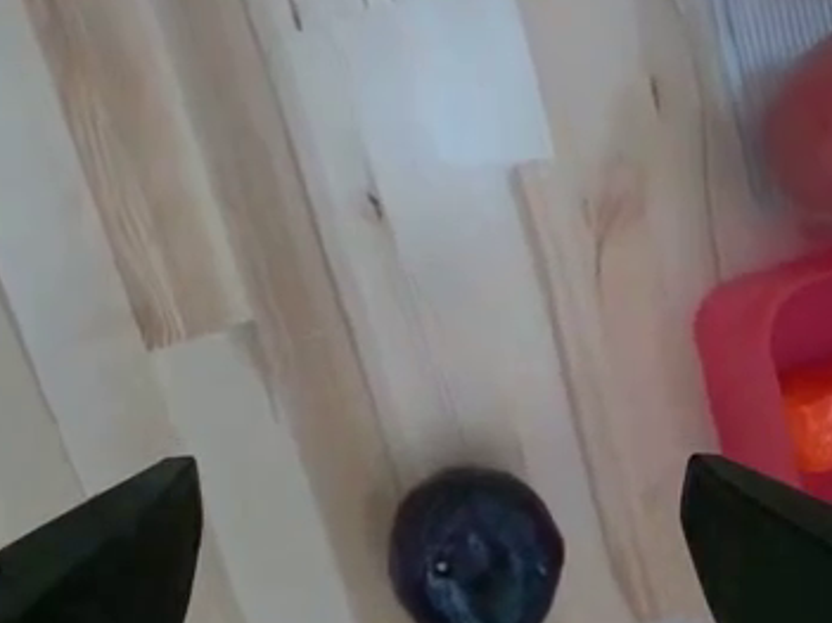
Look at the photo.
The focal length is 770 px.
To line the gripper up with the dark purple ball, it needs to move 2.6 centimetres right.
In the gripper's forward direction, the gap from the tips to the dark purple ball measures 13.5 centimetres.
